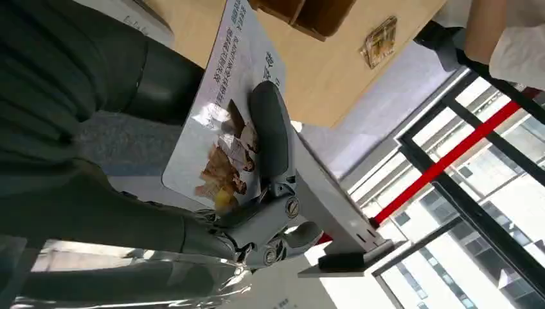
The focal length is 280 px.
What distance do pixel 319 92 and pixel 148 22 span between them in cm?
34.6

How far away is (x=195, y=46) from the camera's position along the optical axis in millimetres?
321

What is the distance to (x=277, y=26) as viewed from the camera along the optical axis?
36.4 centimetres

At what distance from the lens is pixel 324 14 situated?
0.220m

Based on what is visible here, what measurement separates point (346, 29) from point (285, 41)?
11.8 centimetres

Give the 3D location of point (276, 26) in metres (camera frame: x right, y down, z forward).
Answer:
(0.005, -0.171, 0.363)

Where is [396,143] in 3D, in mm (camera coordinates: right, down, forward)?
(1480, -152, 3331)

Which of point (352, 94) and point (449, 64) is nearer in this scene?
point (352, 94)

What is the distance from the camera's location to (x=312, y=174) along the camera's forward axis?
58.49 inches

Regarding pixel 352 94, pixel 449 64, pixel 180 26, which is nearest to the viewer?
pixel 180 26

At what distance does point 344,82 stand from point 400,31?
0.461ft

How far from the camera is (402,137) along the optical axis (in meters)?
3.338

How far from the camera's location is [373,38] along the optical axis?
49.9 centimetres

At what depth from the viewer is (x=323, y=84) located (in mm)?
520

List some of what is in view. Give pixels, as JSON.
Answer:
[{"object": "card", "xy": [225, 123]}]

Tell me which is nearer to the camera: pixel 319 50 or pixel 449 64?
pixel 319 50

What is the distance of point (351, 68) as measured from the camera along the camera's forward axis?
53.3 cm

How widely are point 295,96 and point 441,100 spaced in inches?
128.25
